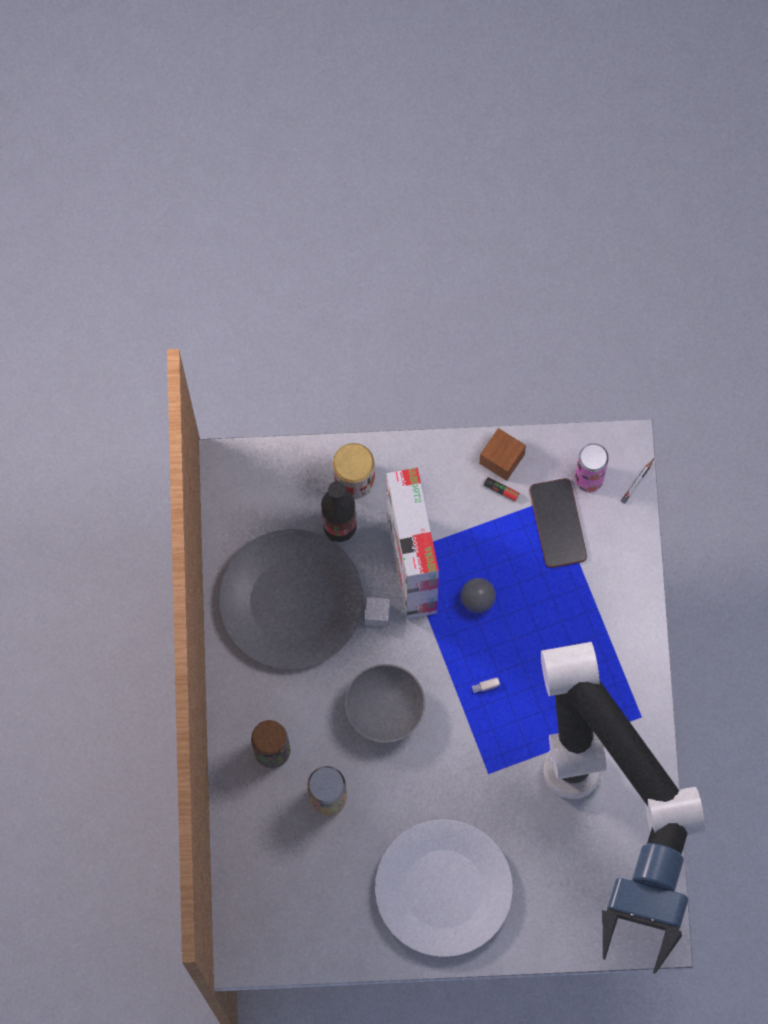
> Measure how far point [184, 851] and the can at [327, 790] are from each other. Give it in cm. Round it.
approx 43 cm
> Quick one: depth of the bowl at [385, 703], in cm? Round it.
About 498 cm from the camera.
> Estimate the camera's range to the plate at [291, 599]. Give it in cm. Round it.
Around 503 cm.
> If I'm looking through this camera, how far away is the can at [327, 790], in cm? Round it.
482 cm.
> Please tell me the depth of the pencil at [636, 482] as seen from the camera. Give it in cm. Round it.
508 cm.
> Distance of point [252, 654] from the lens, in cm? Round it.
Maybe 499 cm.
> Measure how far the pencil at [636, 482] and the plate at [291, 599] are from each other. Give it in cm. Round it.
approx 66 cm
